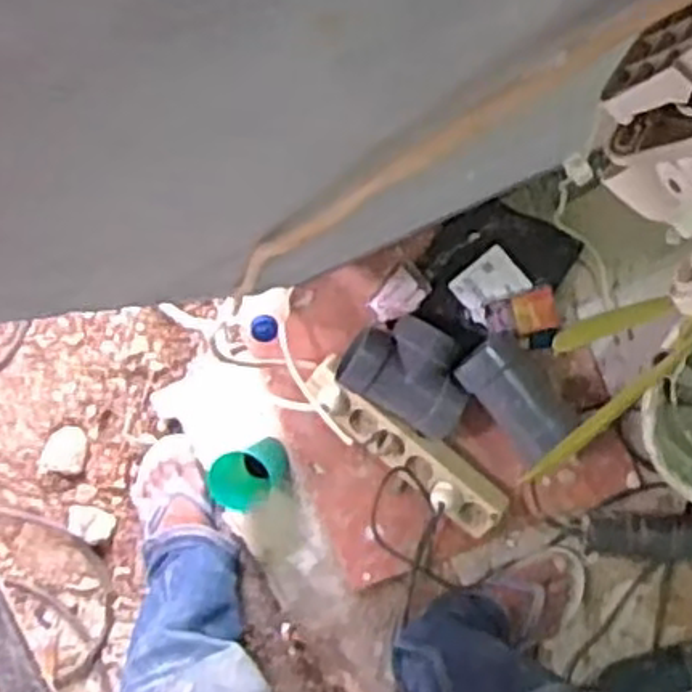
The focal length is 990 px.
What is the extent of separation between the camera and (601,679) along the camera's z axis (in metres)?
1.223

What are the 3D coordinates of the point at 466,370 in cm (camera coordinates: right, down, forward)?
(13.3, 2.7, 108.6)

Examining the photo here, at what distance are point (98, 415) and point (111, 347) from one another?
91 mm

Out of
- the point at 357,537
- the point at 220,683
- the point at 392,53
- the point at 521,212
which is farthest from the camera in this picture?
the point at 357,537

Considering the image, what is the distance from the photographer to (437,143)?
37.8 centimetres

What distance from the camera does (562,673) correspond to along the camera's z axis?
48.39 inches

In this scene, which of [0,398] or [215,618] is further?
[0,398]

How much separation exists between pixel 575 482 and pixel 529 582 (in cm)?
13.8

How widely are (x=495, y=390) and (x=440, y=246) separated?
0.179 metres

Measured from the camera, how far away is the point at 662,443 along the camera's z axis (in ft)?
3.329

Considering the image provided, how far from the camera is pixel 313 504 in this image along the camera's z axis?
1.258 m

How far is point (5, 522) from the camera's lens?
1354 millimetres

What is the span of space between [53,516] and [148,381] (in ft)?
0.794

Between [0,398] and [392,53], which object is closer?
[392,53]

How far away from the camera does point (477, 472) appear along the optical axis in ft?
3.917

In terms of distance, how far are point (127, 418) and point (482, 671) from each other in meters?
0.558

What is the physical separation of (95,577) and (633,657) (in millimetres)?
734

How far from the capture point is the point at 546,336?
3.782ft

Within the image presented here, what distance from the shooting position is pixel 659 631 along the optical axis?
1.203 meters

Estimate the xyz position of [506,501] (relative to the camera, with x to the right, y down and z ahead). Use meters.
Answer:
(0.197, 0.191, 1.195)

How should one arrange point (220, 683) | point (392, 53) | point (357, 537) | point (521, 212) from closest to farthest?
point (392, 53) < point (220, 683) < point (521, 212) < point (357, 537)

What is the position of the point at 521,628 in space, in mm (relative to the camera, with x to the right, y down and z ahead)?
(212, 344, 1171)

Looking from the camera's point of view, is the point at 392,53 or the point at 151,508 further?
the point at 151,508
